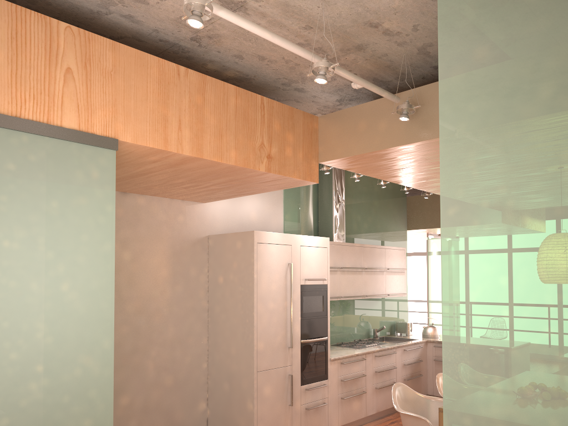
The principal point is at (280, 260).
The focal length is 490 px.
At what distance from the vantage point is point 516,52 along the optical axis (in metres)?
2.07

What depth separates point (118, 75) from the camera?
9.38 feet

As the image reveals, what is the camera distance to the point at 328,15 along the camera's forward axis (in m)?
2.96

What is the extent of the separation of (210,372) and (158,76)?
317 cm

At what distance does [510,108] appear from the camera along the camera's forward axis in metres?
2.08

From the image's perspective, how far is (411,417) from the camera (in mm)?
4040

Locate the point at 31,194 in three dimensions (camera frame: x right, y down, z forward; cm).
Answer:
(-127, -33, 249)

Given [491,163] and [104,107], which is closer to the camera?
[491,163]

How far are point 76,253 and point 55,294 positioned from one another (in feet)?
0.80

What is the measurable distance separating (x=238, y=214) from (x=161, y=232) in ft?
3.45

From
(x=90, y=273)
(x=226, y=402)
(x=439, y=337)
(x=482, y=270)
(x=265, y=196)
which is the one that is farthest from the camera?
(x=439, y=337)

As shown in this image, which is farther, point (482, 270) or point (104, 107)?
point (104, 107)

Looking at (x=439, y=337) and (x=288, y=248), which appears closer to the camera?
(x=288, y=248)

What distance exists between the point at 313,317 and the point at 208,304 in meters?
1.15

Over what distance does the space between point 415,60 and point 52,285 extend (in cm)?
287

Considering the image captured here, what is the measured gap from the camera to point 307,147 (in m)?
4.07

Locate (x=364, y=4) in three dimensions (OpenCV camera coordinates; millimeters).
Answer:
(489, -1482, 2837)

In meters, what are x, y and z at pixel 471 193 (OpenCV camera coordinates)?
(0.85, -0.30, 2.19)

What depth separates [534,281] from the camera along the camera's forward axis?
78.6 inches

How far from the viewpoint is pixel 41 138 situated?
8.32 ft

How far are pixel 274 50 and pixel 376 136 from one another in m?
1.00

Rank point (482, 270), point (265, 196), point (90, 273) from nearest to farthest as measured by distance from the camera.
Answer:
1. point (482, 270)
2. point (90, 273)
3. point (265, 196)

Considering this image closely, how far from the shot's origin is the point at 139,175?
151 inches
